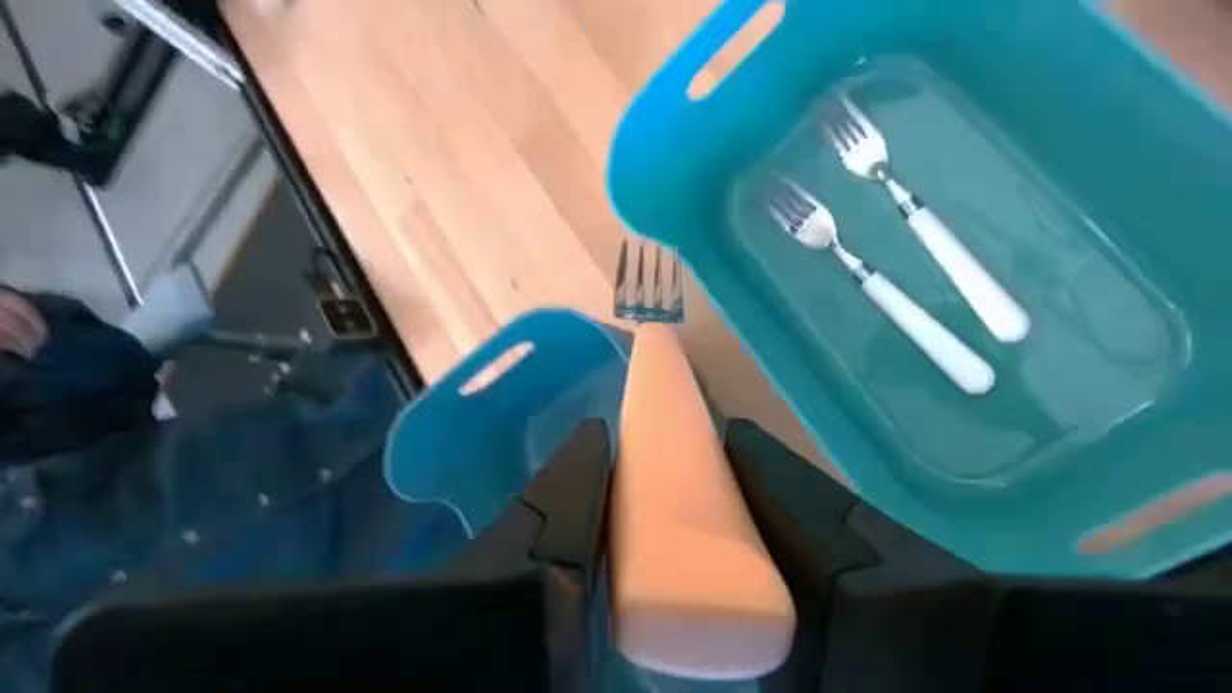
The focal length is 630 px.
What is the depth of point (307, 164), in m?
0.626
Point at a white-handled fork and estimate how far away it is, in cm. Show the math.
Location: (857, 141)
Edges: (824, 105), (1025, 335)
Size in pixels = √((1025 − 824)² + (335 − 105)²) = 305 px
Physical size ≈ 17.0 cm
Distance = focal length × physical size ÷ size in pixels = 630 × 17.0 ÷ 305 = 35.1 cm
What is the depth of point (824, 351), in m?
0.378
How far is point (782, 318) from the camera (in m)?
0.391
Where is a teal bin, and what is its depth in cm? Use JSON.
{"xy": [1059, 474], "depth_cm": 31.5}
